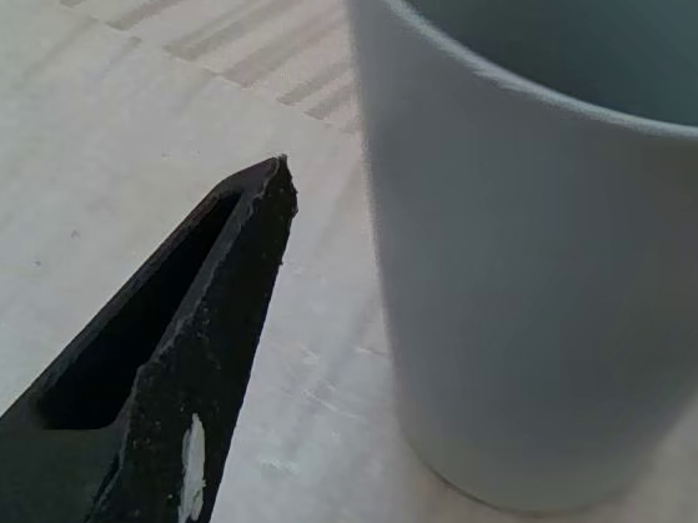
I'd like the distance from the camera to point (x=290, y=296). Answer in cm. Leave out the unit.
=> 20.5
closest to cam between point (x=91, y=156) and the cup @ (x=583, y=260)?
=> cup @ (x=583, y=260)
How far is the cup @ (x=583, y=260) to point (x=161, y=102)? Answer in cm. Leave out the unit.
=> 17.8
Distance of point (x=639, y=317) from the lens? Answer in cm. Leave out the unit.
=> 10.5
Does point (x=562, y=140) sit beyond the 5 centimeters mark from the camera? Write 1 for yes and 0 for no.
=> 1
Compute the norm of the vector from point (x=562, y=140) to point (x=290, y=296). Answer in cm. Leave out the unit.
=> 12.7
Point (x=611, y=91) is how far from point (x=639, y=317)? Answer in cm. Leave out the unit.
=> 6.2
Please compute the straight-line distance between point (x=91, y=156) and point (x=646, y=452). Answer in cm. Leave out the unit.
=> 16.4
